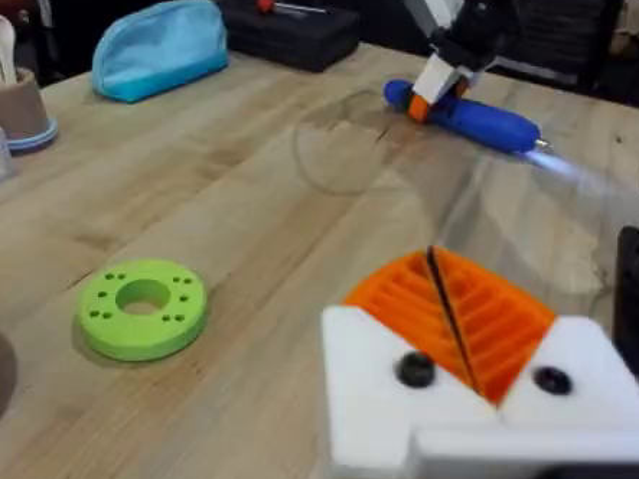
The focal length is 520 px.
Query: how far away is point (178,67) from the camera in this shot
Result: That's 69.6 cm.
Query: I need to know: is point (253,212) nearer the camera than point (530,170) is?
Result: Yes
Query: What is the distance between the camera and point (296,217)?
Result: Roughly 50.0 cm.
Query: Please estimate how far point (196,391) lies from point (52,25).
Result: I get 270.3 cm.
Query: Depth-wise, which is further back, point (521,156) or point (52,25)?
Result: Probably point (52,25).
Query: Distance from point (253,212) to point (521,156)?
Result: roughly 35.5 cm
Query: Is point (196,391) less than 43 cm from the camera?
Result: Yes
